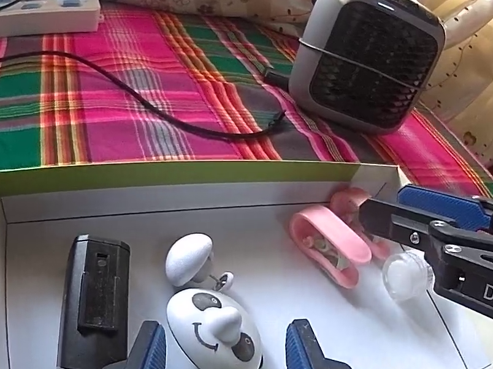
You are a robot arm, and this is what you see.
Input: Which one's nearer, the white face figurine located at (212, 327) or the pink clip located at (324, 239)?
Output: the white face figurine
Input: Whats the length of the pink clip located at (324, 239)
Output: roughly 0.047 m
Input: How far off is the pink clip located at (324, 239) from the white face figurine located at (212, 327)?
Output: roughly 0.090 m
